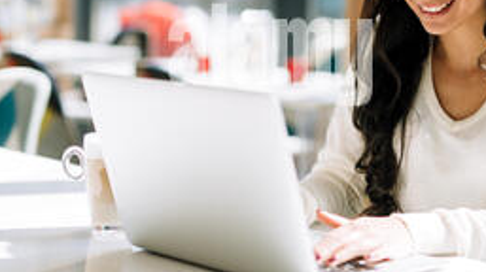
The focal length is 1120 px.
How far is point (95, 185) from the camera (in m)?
1.51
